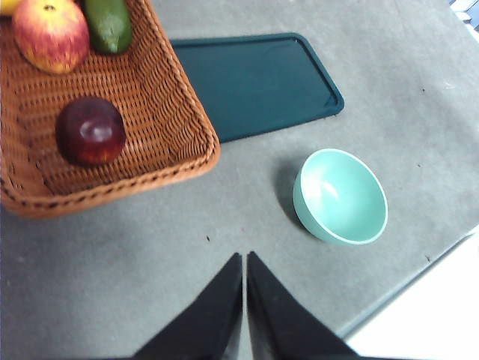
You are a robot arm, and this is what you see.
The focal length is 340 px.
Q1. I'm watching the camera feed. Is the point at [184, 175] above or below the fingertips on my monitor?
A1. Above.

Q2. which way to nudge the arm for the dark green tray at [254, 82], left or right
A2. Right.

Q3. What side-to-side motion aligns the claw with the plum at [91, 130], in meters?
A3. Left 0.138 m.

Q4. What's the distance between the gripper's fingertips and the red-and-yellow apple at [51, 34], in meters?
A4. Approximately 0.323 m.

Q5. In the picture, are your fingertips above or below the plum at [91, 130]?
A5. Below.

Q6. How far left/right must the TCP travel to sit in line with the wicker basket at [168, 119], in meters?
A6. Left 0.089 m.

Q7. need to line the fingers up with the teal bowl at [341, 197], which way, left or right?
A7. Right.

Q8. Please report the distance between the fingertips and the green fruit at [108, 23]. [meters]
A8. Approximately 0.354 m.

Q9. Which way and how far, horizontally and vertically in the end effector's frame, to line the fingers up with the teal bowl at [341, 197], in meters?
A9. Right 0.129 m; down 0.112 m.

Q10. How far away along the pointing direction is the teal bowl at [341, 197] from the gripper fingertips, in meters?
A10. Approximately 0.318 m.

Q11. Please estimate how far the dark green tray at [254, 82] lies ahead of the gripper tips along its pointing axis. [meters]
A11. Approximately 0.415 m.

